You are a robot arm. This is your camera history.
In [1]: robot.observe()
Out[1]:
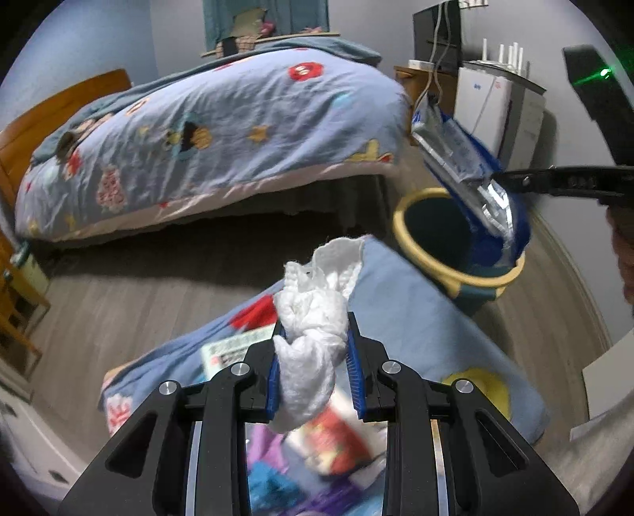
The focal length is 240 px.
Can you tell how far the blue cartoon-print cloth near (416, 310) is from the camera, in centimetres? Its depth is about 30.5 cm.
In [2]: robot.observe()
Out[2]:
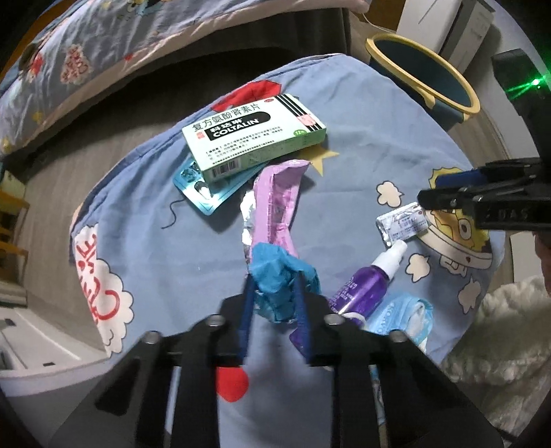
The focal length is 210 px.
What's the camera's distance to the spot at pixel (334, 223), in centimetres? Maybe 18.8 cm.
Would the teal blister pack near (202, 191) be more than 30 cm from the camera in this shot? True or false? false
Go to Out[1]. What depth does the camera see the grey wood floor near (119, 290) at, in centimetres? About 65.6 cm.
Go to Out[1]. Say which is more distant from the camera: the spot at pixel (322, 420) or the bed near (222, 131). I think the bed near (222, 131).
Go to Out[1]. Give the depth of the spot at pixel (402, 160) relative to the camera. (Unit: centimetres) About 114.1 cm.
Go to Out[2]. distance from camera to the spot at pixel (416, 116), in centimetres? 21.9 cm or so.
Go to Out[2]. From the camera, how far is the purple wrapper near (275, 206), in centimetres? 17.3 cm from the camera.
